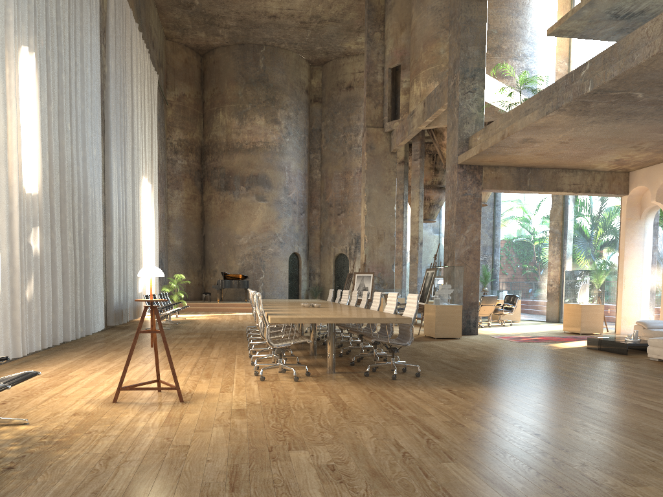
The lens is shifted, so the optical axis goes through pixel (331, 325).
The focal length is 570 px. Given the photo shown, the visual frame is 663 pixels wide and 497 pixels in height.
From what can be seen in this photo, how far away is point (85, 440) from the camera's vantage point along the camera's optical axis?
404cm

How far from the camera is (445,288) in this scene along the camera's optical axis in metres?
28.0

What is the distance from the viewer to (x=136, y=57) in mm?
16600

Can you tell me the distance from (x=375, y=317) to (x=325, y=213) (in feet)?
70.8

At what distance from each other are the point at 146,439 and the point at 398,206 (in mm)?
17912

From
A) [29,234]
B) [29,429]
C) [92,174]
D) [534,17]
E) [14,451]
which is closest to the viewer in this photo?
[14,451]

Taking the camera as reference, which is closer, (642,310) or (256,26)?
(256,26)

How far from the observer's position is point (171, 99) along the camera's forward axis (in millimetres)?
24743

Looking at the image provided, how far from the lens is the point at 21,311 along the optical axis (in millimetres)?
7902

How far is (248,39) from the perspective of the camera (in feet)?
79.7

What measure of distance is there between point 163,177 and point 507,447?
22.4 meters

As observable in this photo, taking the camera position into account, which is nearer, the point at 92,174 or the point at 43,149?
the point at 43,149

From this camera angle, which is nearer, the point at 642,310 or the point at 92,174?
the point at 92,174

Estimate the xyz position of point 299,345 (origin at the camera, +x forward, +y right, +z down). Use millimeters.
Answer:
(10430, -587, 376)

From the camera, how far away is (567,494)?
10.1 feet

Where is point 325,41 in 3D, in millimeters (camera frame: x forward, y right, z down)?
(24468, -237, -12204)

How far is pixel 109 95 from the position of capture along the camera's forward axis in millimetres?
13381

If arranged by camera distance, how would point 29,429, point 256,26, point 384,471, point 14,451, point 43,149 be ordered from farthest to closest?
point 256,26 > point 43,149 > point 29,429 > point 14,451 > point 384,471

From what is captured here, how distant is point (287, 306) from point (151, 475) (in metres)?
6.16

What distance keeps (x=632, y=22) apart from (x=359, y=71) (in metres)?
16.6

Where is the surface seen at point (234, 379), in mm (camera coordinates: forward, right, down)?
(6678, -1144, 636)

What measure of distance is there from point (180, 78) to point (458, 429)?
976 inches

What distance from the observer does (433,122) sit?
16326mm
